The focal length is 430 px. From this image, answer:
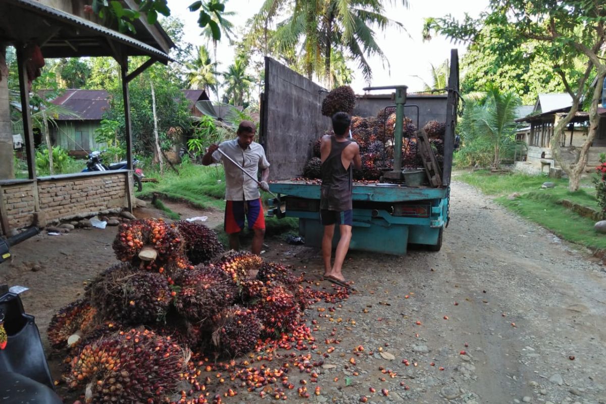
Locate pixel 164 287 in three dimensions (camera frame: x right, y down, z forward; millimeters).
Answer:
(-978, 603, 3035)

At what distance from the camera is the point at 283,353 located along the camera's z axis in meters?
3.39

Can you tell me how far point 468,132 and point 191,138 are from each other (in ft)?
53.7

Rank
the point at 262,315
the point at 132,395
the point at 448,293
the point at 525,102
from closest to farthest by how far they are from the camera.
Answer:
the point at 132,395
the point at 262,315
the point at 448,293
the point at 525,102

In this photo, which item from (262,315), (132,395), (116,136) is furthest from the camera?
(116,136)

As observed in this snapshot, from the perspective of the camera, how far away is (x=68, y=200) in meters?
7.22

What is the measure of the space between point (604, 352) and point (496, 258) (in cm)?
311

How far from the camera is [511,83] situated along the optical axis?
30516 millimetres

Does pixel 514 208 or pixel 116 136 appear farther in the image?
pixel 116 136

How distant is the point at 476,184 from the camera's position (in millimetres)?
18953

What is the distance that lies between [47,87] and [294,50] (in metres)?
9.13

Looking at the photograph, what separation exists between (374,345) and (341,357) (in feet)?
1.22

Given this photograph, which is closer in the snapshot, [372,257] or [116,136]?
[372,257]

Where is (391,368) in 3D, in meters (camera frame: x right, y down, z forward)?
(0.66, 1.25, 3.20)

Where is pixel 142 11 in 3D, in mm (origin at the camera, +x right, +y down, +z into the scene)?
(-959, -1140, 2562)

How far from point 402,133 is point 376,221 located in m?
1.24

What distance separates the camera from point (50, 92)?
44.2 feet

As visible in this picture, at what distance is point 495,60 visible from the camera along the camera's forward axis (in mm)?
12297

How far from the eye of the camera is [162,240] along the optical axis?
11.0 ft

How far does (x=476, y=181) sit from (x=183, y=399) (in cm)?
1951

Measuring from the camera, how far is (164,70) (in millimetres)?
17672

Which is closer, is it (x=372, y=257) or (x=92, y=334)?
(x=92, y=334)

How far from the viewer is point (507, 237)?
837 centimetres
